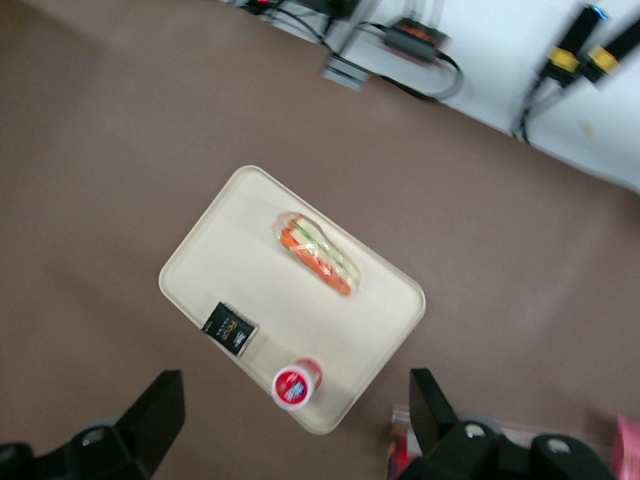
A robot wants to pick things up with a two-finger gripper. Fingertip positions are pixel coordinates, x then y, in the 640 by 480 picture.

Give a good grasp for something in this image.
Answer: [[281, 361], [313, 405]]

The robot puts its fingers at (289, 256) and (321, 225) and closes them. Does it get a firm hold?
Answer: Yes

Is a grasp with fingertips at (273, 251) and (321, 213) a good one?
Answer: Yes

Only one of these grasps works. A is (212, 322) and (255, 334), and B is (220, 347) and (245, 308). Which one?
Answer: B

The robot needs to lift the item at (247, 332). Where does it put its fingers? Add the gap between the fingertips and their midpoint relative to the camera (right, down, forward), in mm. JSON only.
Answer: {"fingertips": [[222, 354], [250, 306]], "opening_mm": 89, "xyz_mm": [-140, 143, 611]}

